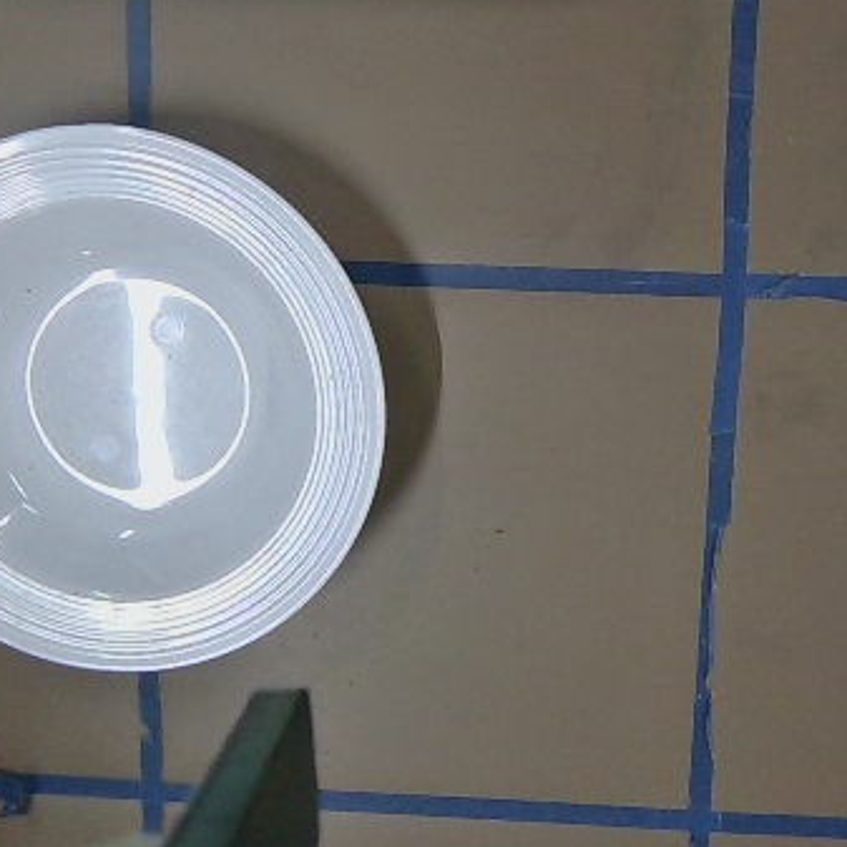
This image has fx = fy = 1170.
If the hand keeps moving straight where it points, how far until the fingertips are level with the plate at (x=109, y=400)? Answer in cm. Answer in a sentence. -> The forward offset of the plate at (x=109, y=400) from the gripper's fingertips along the approach axis is 32.9 cm.
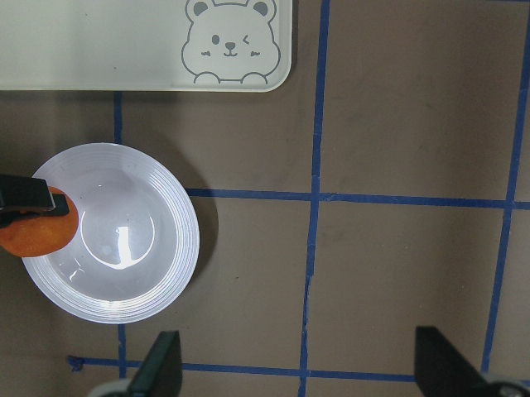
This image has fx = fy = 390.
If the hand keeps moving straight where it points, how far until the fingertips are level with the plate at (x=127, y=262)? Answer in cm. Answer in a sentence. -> The forward offset of the plate at (x=127, y=262) from the gripper's fingertips along the approach axis is 32.7 cm.
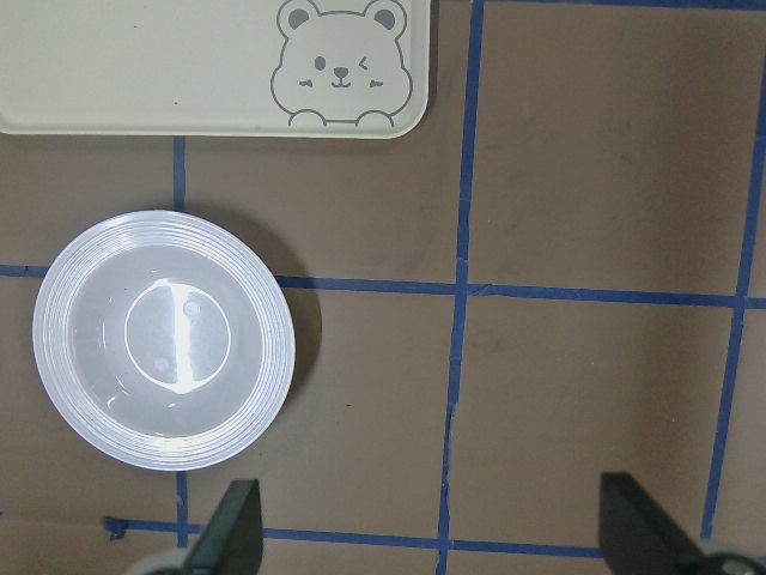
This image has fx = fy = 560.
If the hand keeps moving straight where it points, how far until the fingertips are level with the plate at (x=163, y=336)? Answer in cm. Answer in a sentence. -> The forward offset of the plate at (x=163, y=336) from the gripper's fingertips along the approach axis is 33.0 cm.
